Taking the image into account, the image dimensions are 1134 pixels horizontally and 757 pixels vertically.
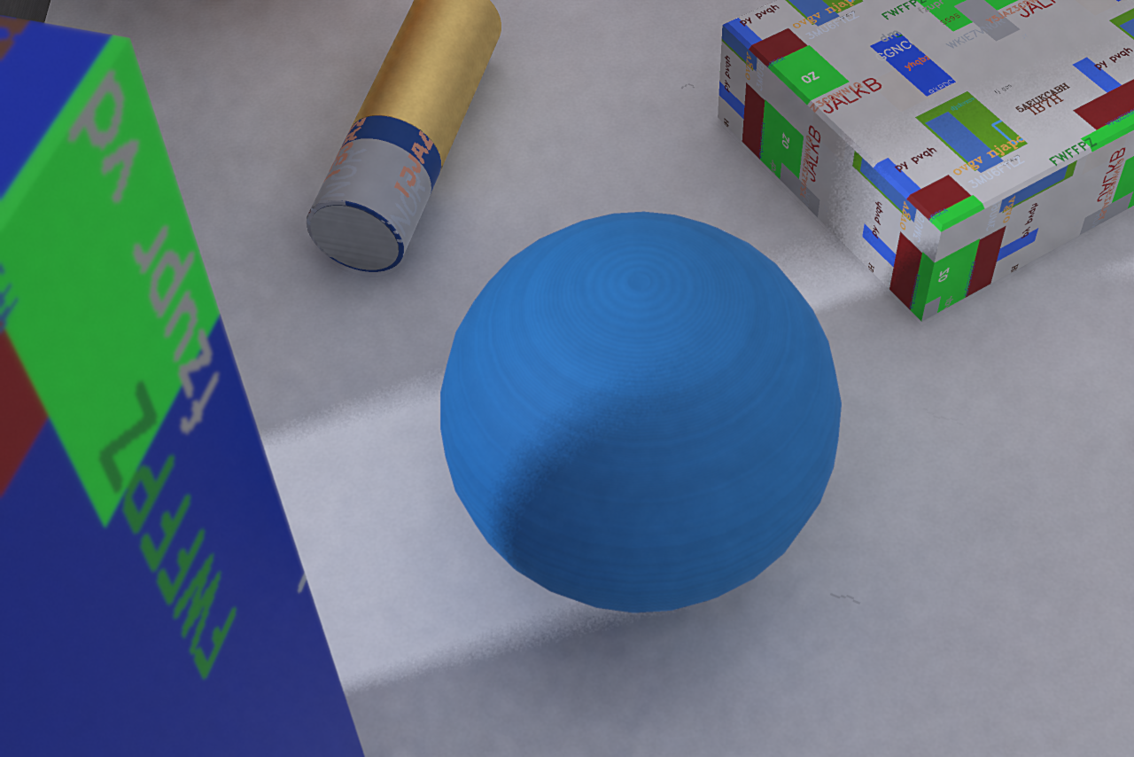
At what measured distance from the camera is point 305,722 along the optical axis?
195 mm

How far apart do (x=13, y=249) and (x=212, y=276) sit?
0.751 feet

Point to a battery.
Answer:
[403, 134]

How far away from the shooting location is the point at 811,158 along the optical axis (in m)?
0.331

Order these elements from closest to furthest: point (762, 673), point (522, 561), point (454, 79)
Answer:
point (522, 561), point (762, 673), point (454, 79)

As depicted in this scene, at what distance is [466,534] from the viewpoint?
0.296 m

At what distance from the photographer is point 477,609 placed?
287 millimetres

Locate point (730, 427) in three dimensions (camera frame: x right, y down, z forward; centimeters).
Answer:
(2.4, 0.7, 23.9)

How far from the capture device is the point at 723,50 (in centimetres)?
34.2

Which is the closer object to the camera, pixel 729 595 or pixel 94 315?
pixel 94 315

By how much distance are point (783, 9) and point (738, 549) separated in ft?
0.456

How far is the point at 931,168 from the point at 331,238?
0.395ft

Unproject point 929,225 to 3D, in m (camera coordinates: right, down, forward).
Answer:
(0.068, -0.029, 0.303)

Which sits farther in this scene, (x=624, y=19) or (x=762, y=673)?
(x=624, y=19)

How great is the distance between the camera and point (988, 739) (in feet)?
0.880

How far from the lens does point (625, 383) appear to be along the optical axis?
0.237 m

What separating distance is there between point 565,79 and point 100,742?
25.3 centimetres

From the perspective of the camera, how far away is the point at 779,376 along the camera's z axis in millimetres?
244
